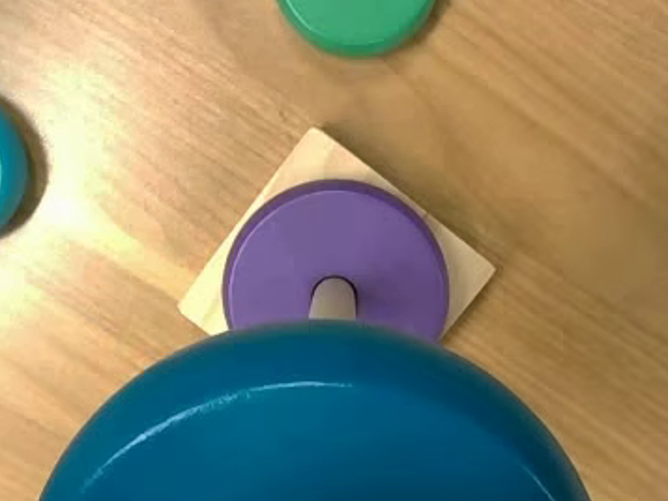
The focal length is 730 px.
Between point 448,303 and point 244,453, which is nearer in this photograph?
point 244,453

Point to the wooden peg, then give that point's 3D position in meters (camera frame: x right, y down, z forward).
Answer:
(334,300), at (0.000, 0.016, 0.225)

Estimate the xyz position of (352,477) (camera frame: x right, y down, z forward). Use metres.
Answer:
(0.002, 0.024, 0.075)

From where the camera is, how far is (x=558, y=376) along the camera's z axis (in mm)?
289

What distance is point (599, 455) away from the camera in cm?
29.3

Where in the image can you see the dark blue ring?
[317,479]

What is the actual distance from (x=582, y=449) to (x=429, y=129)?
14.3 centimetres

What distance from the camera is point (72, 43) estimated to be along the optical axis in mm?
270

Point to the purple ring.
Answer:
(285, 257)

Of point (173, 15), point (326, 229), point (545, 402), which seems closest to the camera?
point (326, 229)

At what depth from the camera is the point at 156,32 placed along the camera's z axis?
27.0 centimetres

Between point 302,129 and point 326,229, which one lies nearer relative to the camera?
point 326,229

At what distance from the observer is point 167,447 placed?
0.243 ft

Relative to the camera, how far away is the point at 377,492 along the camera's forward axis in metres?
0.076

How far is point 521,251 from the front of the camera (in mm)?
281

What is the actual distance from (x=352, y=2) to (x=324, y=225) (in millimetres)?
77

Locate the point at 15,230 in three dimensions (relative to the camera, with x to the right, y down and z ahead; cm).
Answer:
(-12.4, -0.8, 27.9)

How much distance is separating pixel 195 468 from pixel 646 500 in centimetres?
27.5

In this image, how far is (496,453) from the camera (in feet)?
0.248

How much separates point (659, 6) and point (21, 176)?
24.2cm
